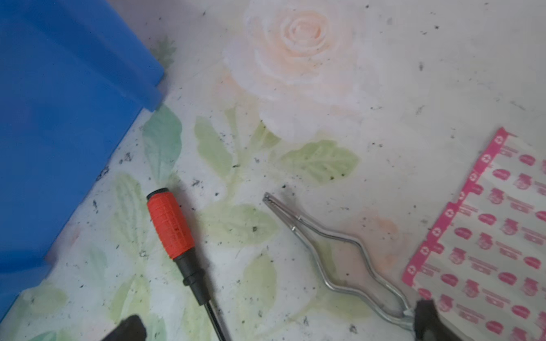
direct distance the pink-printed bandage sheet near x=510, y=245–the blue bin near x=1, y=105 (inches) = 10.9
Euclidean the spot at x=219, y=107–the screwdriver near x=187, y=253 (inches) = 3.8
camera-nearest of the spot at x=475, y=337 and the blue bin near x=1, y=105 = blue bin near x=1, y=105
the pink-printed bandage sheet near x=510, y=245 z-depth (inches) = 6.6
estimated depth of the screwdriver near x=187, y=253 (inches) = 6.9
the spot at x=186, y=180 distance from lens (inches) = 7.7
